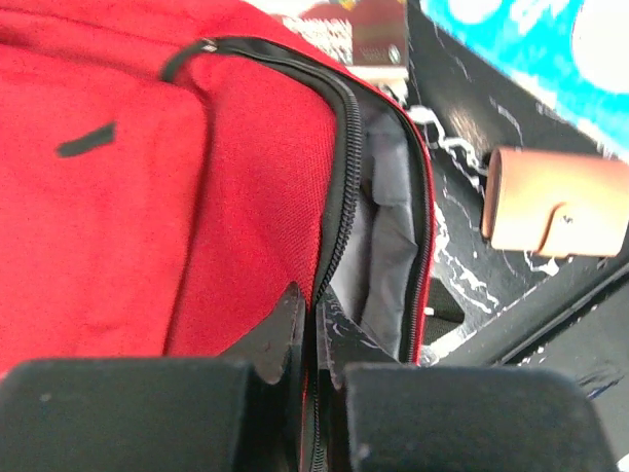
Question: Which is further into the scene, point 602,21 or point 152,121?
Answer: point 602,21

Question: Can you estimate how far point 75,16 is from point 69,165 (mm)?
Answer: 98

Question: What distance is there between point 152,121 and point 73,228 (mm)?
Answer: 83

